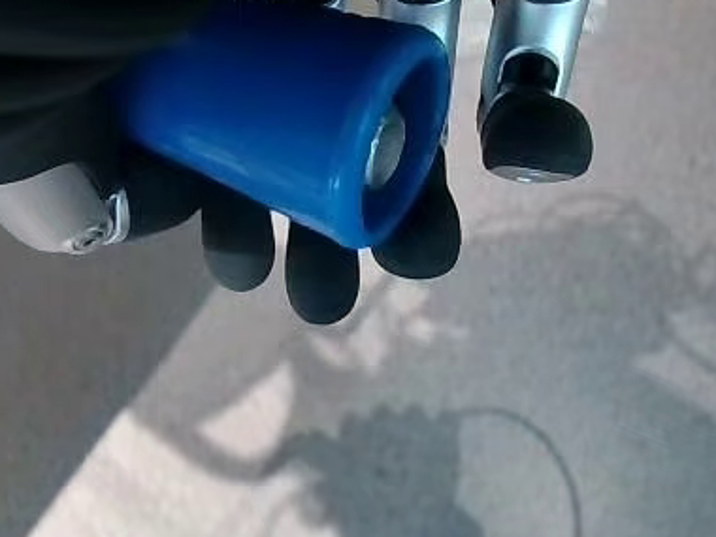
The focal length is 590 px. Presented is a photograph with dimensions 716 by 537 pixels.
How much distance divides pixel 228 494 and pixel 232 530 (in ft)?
0.075

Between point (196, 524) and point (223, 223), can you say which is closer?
point (223, 223)

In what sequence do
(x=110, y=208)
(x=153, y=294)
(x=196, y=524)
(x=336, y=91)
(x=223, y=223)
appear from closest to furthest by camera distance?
1. (x=336, y=91)
2. (x=110, y=208)
3. (x=223, y=223)
4. (x=196, y=524)
5. (x=153, y=294)

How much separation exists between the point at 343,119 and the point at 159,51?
0.029 metres

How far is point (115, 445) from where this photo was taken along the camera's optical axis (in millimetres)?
442

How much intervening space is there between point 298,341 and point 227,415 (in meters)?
0.074

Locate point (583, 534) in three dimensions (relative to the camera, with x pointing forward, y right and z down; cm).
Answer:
(38.0, 13.9, 16.4)

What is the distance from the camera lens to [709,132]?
466mm

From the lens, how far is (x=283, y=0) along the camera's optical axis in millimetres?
84

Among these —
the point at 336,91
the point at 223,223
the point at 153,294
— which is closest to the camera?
the point at 336,91

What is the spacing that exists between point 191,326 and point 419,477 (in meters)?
0.206

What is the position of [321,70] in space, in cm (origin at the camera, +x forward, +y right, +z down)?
(7.5, -0.5, -2.5)

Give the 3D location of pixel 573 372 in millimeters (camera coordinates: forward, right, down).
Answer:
(419, 148, 71)

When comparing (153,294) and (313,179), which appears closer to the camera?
(313,179)

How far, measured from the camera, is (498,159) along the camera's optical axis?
13.3 centimetres

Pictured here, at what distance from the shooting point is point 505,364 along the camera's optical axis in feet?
1.405

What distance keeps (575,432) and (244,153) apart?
0.383 metres

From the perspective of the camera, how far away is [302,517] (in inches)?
16.07

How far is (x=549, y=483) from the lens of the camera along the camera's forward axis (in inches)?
15.55

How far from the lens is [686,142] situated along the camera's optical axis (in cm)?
46.6

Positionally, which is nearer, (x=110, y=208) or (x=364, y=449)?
(x=110, y=208)

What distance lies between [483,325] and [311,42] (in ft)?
1.260

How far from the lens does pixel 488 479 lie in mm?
401
